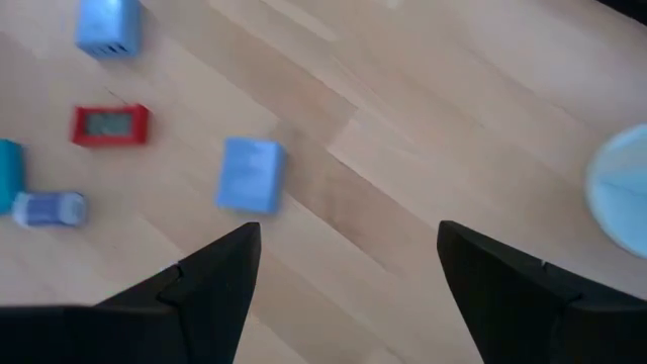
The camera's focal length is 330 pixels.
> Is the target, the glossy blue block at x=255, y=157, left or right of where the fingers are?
left
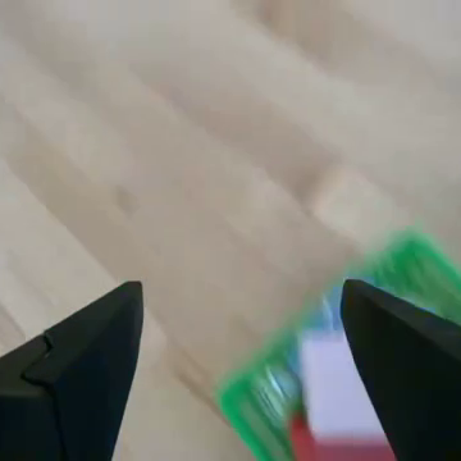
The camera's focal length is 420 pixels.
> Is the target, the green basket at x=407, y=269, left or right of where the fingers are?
right
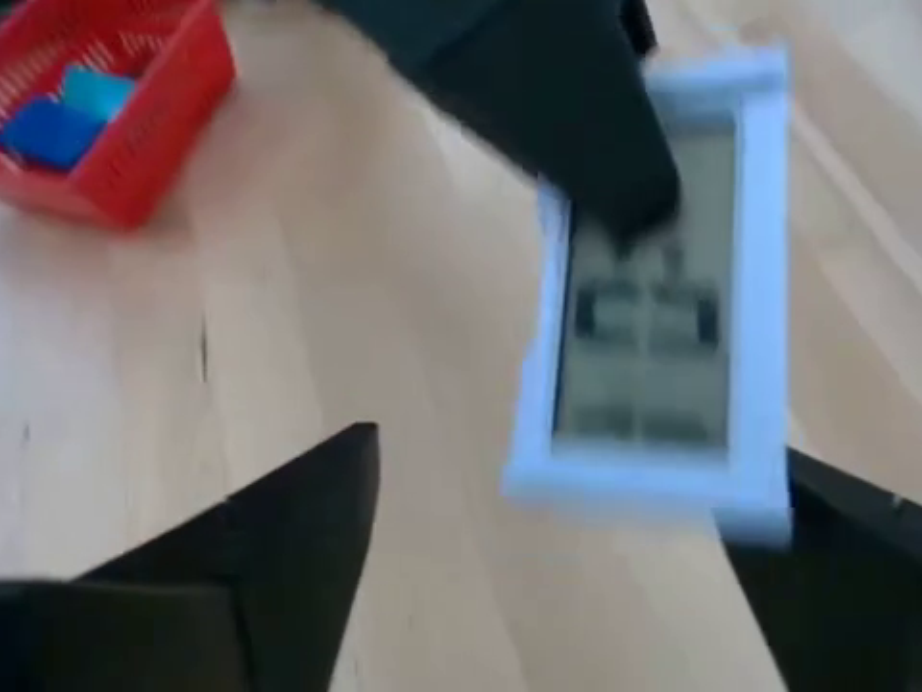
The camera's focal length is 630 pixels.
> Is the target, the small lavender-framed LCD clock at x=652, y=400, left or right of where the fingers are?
right
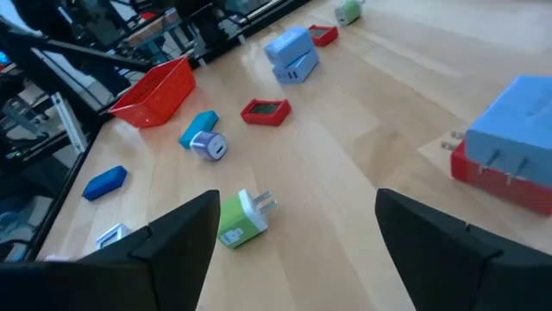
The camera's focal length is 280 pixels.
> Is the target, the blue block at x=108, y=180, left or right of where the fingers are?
left
